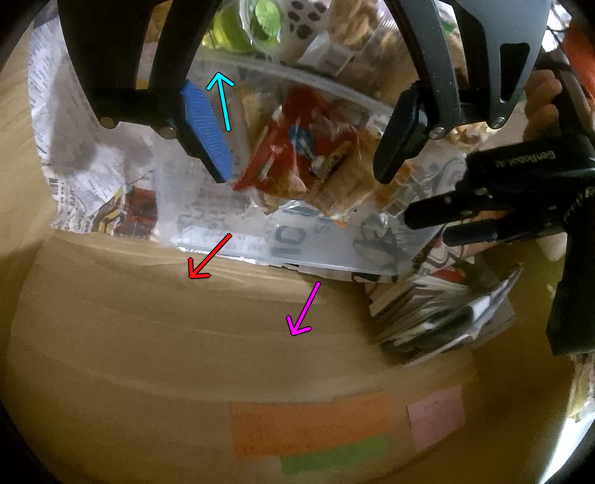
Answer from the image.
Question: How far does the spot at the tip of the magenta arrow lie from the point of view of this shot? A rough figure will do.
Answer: Approx. 0.27 m

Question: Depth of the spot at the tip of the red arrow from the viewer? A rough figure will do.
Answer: Approx. 0.26 m

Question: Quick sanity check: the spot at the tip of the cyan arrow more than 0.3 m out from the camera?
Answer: No

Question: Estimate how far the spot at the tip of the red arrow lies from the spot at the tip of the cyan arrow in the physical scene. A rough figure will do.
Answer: Approx. 0.23 m

